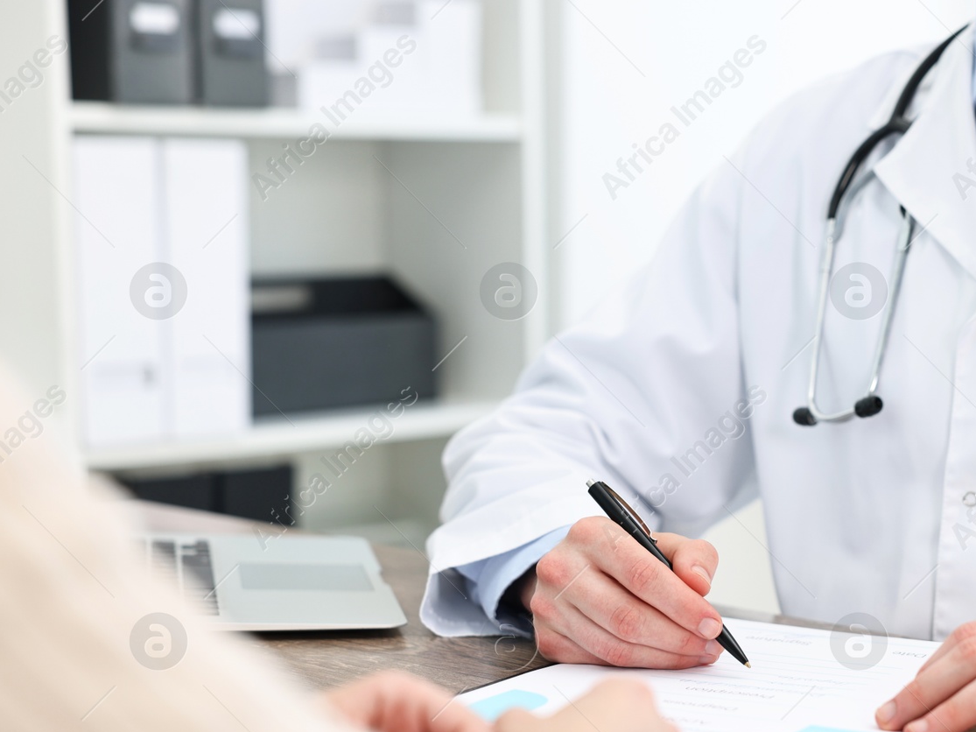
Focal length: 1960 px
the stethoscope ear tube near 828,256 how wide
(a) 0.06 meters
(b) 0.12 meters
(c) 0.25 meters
a
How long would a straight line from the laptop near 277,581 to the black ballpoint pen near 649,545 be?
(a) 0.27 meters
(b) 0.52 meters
a
